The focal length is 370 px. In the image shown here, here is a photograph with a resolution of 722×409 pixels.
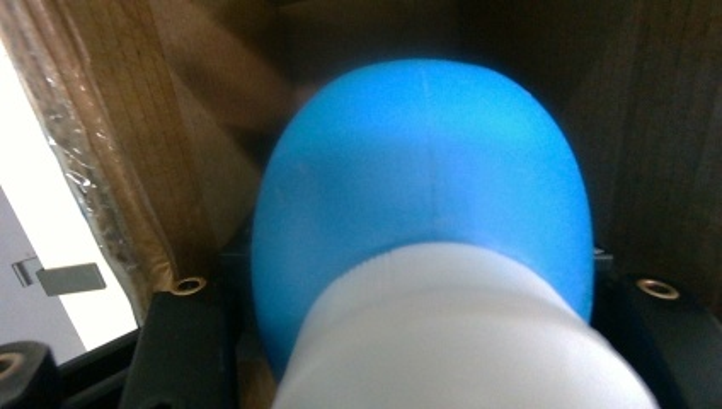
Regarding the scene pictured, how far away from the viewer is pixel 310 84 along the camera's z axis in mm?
198

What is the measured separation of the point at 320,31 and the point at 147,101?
0.477 ft

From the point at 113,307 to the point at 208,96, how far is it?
0.863 feet

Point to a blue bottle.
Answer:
[421, 196]

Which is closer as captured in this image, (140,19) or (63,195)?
(140,19)

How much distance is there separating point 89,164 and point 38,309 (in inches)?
13.22

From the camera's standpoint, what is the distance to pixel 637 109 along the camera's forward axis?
0.256ft

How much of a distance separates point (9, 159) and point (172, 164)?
0.844 feet

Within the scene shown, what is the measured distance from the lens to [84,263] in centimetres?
26.5

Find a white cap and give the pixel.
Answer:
(452, 333)

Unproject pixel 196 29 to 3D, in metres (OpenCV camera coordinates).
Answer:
(-0.038, -0.041, 0.085)

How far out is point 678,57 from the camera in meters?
0.067

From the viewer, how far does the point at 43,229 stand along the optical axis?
0.256m

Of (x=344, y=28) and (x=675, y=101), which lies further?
(x=344, y=28)

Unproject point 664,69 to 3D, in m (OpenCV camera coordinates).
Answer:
(0.058, -0.026, 0.070)

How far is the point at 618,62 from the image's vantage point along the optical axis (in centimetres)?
8.1

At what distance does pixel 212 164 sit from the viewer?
0.087 meters

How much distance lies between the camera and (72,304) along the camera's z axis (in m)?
0.278

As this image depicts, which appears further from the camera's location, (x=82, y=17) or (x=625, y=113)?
(x=625, y=113)
